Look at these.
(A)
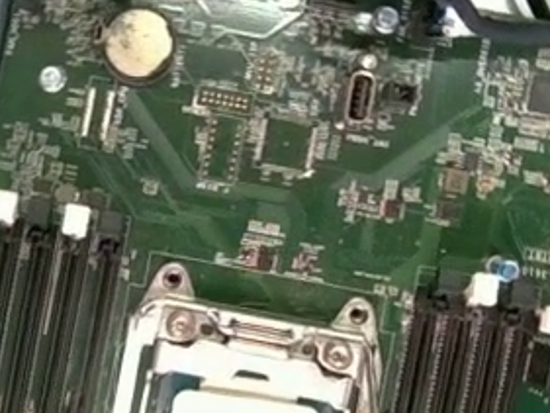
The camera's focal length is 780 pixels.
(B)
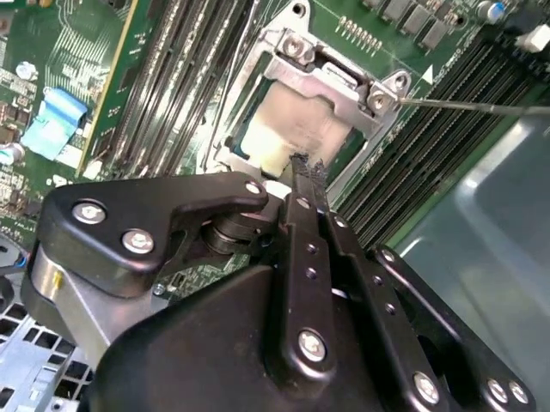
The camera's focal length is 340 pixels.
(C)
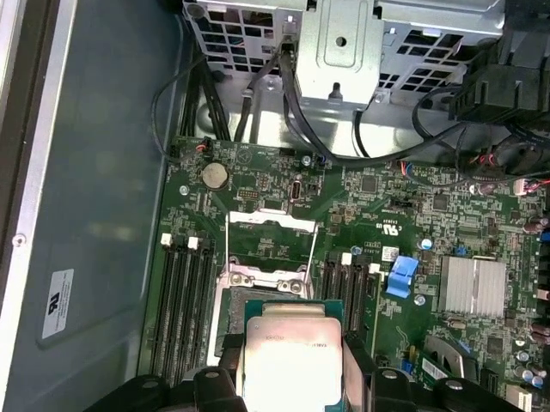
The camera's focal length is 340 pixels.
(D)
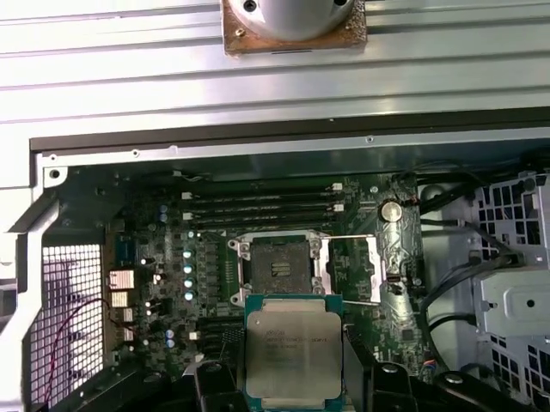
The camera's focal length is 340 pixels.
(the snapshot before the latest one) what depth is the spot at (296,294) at about 25.9 cm
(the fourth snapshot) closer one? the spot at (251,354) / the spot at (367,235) the spot at (251,354)
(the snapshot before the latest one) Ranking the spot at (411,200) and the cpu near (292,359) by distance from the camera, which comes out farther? the spot at (411,200)
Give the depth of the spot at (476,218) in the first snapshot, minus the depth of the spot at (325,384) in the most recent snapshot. 8.9 cm
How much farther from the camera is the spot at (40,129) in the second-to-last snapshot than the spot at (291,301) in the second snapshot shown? 5.4 cm
